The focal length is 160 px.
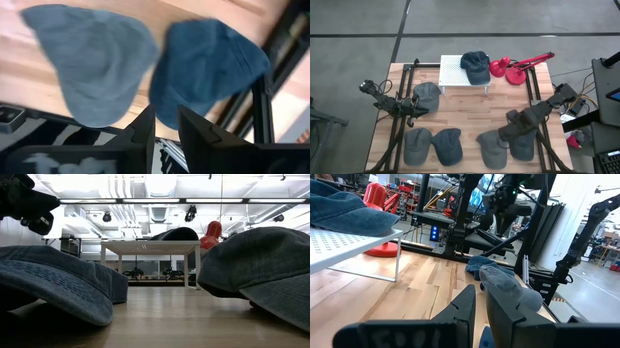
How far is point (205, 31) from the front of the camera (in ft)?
0.863

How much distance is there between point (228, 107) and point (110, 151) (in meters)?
0.344

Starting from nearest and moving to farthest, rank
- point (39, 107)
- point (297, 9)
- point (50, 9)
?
1. point (50, 9)
2. point (297, 9)
3. point (39, 107)

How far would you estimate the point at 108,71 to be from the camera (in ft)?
0.908

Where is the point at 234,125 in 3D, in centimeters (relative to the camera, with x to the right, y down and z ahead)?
(17.5, 8.7, 34.3)

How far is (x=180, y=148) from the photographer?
38.6 cm

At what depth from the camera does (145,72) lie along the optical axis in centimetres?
30.1

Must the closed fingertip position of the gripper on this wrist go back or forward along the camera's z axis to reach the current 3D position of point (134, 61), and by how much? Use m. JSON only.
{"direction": "forward", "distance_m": 0.172}

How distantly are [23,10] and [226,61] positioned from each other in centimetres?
35.4

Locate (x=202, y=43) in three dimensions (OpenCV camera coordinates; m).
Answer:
(0.082, -0.073, 0.266)

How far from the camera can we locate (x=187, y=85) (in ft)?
0.959

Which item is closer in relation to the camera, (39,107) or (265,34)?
(265,34)

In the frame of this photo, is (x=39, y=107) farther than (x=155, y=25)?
Yes

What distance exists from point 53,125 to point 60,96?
0.074m

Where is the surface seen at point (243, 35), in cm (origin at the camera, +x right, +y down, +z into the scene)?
(15.6, -8.8, 27.4)

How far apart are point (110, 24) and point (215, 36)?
171 millimetres

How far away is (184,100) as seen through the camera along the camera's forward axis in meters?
0.303

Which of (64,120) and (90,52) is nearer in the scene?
(90,52)

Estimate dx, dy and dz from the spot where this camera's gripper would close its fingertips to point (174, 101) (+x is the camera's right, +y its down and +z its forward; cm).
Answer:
(2.9, 1.0, 19.6)

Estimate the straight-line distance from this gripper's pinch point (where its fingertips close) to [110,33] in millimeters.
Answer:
177

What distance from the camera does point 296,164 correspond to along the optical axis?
0.037 metres

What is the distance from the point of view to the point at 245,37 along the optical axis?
0.899 ft

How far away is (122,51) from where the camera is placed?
0.863 feet

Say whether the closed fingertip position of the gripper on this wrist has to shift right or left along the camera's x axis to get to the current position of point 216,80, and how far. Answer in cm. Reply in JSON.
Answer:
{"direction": "right", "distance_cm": 10.4}

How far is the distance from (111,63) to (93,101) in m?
0.085

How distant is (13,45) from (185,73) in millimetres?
315

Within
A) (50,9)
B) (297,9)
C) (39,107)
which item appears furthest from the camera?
(39,107)
